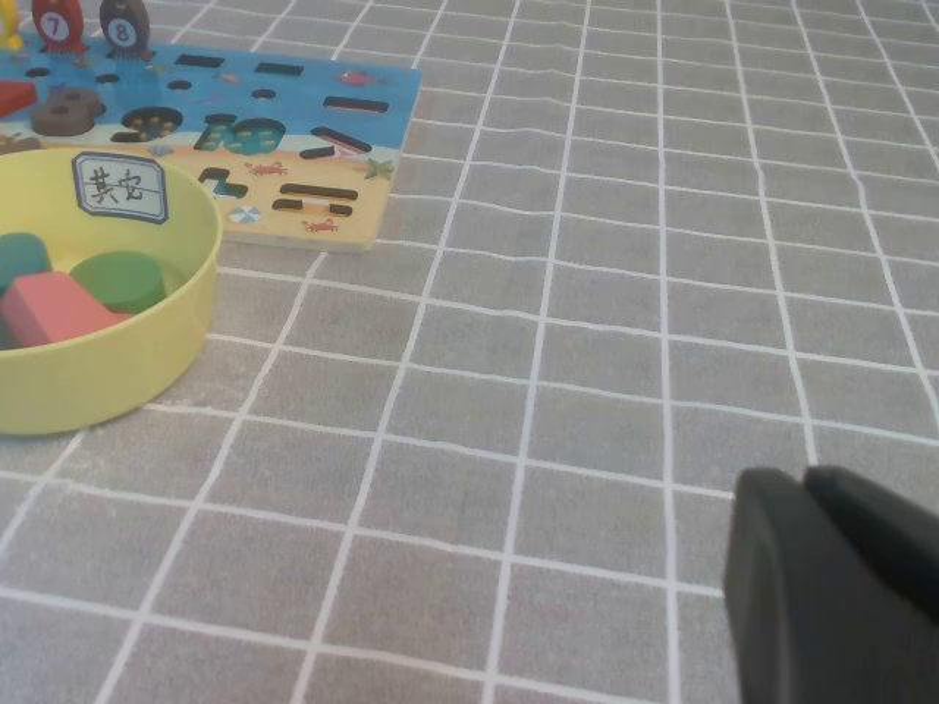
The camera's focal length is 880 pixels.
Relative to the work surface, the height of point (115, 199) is 1.2 inches.
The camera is 8.5 inches above the work surface.
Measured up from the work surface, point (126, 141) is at 0.0 inches.
